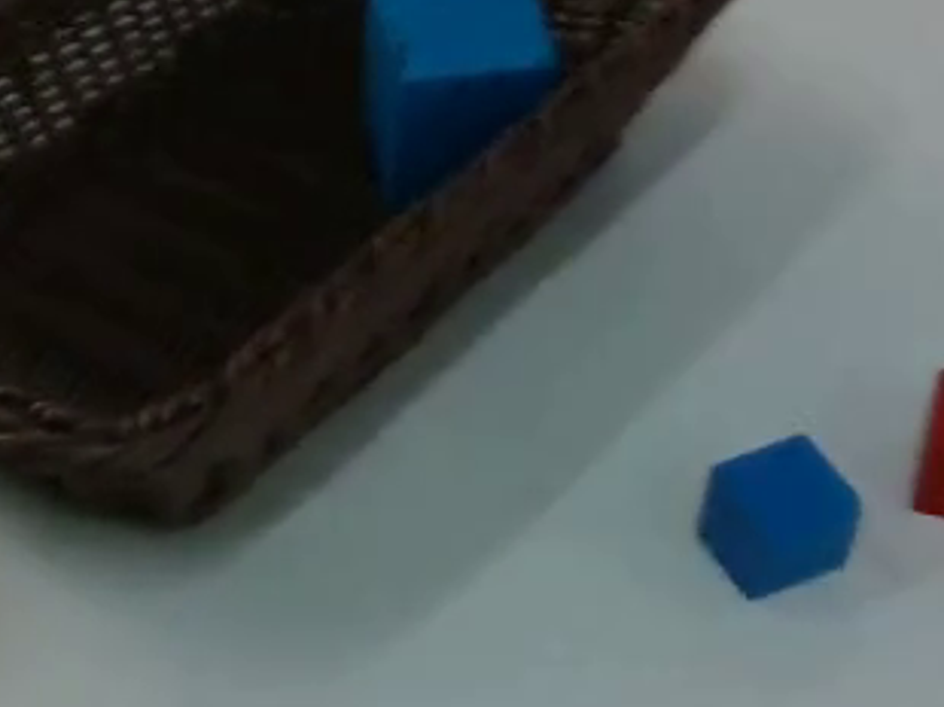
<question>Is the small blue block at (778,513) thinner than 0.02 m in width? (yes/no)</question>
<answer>no</answer>
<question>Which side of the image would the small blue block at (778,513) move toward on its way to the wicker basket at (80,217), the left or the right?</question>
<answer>left</answer>
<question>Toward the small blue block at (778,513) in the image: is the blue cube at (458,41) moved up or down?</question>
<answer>down</answer>
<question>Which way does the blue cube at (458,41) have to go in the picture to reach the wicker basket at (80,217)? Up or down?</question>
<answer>down</answer>
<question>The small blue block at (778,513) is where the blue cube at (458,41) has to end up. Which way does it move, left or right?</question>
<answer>right</answer>
